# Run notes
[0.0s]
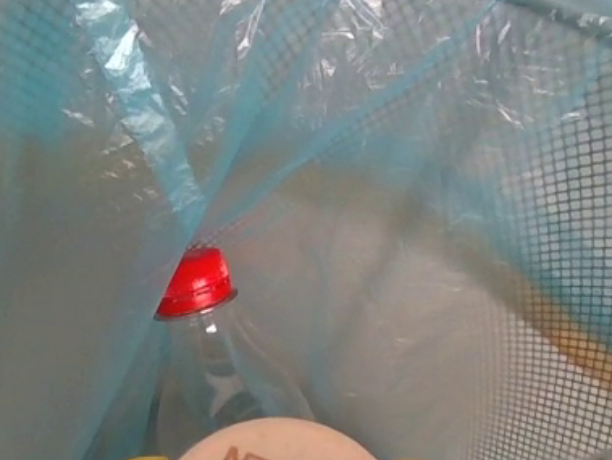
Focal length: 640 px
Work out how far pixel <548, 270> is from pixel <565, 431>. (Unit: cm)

5.8 cm

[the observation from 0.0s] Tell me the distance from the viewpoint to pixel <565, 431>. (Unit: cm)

21.2 cm

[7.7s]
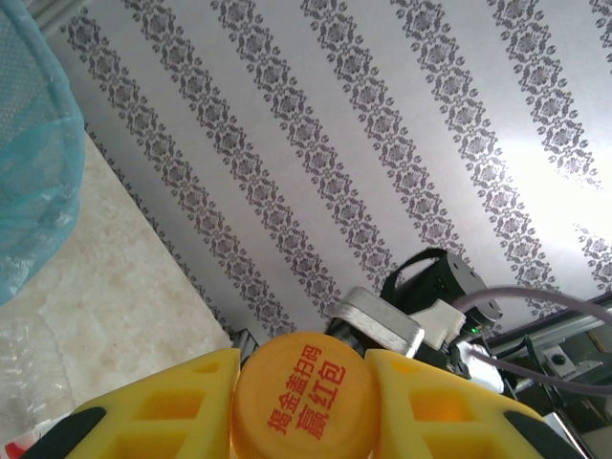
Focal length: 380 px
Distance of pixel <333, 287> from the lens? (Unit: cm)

81.5 cm

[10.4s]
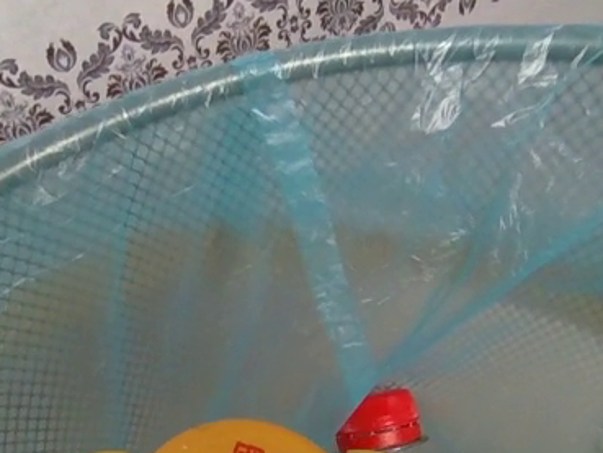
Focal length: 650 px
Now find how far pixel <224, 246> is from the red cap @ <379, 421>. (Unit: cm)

8.5 cm

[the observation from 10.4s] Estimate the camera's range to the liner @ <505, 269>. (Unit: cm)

19.1 cm

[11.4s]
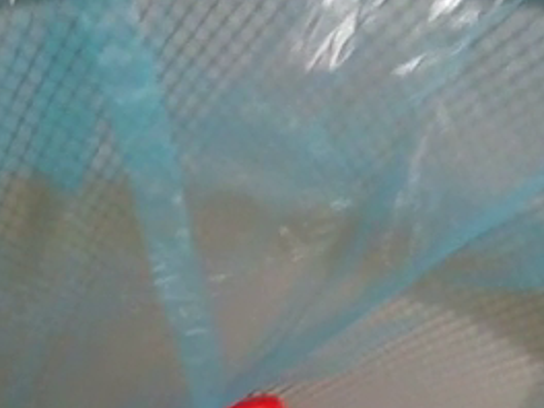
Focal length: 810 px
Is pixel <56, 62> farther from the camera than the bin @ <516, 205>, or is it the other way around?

The bin @ <516, 205>

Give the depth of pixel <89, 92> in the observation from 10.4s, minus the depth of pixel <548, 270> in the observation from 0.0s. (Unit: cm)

10.3 cm

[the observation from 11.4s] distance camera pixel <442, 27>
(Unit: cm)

15.2 cm

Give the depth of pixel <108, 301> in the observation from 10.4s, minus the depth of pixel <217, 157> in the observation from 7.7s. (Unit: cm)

-57.4 cm

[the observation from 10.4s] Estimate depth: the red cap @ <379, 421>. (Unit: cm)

21.6 cm

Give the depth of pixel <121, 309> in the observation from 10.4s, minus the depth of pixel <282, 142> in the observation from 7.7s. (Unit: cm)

-54.8 cm

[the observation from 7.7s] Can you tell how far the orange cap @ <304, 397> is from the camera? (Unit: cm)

7.5 cm

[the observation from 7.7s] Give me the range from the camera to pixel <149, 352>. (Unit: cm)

57.1 cm

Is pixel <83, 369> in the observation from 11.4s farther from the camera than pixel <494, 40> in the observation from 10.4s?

Yes

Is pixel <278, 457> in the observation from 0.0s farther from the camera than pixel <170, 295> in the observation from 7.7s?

No

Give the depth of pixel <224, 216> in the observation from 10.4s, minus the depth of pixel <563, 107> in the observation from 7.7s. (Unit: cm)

-48.4 cm

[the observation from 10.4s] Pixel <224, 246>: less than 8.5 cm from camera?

No

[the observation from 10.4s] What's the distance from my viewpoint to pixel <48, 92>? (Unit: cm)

28.9 cm

